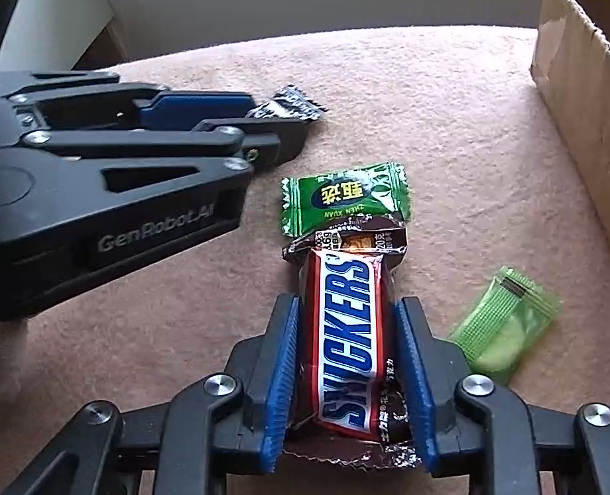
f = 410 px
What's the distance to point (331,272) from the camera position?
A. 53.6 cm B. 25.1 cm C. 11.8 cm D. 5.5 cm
C
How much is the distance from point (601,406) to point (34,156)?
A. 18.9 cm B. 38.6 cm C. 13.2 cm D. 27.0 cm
C
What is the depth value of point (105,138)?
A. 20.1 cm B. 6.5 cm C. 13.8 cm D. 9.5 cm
D
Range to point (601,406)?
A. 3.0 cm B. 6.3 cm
B
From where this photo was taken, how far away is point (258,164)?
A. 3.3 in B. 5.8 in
B
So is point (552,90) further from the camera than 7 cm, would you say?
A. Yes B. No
A
